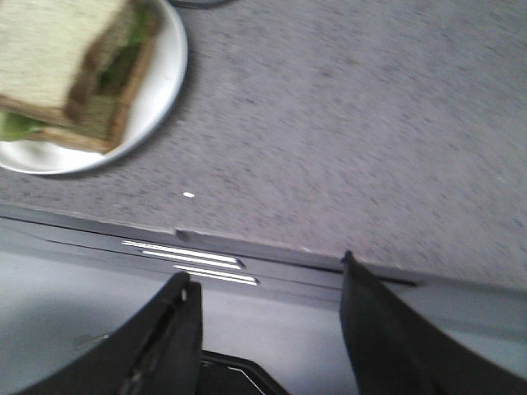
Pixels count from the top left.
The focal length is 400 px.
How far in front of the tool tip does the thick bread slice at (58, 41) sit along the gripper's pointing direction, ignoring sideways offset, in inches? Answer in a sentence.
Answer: Looking down the gripper's axis, the fingertips are behind the thick bread slice at (58, 41) by 7.3 in.
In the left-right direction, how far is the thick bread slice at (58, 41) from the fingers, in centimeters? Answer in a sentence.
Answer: Lining my fingers up with the thick bread slice at (58, 41) takes a sideways move of 13.8 cm to the left.
